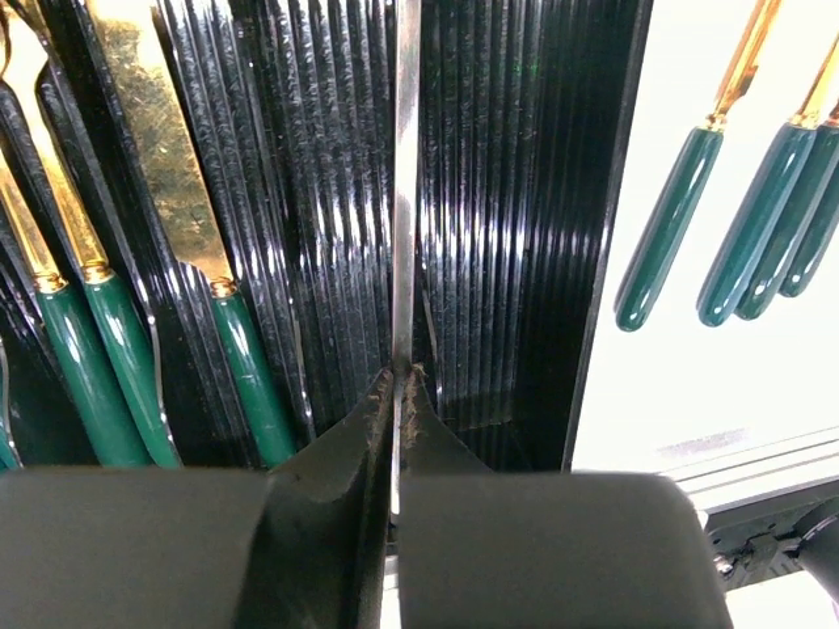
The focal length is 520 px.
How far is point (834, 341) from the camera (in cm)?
26.1
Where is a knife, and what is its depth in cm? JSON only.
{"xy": [657, 249], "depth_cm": 19.6}
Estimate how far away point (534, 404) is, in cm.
20.5
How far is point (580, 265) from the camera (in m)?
0.15
